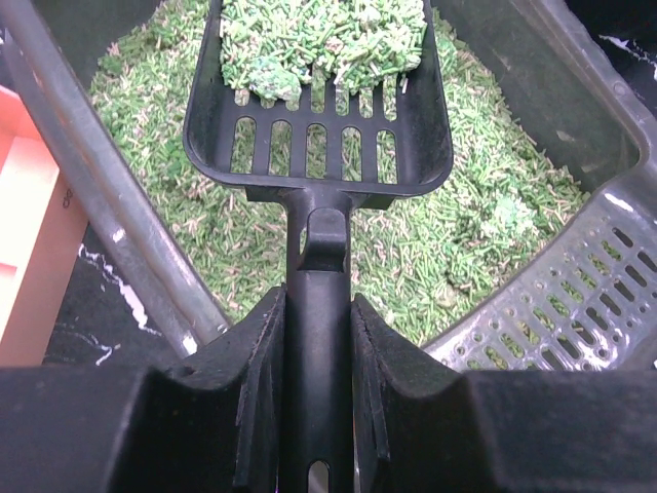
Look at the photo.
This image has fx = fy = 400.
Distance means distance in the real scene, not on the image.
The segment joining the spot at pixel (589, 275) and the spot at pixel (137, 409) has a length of 20.9 cm.
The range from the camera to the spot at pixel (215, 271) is 22.1 cm.
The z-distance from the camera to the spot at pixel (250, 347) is 9.1 cm.
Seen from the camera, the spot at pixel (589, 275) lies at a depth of 18.9 cm.
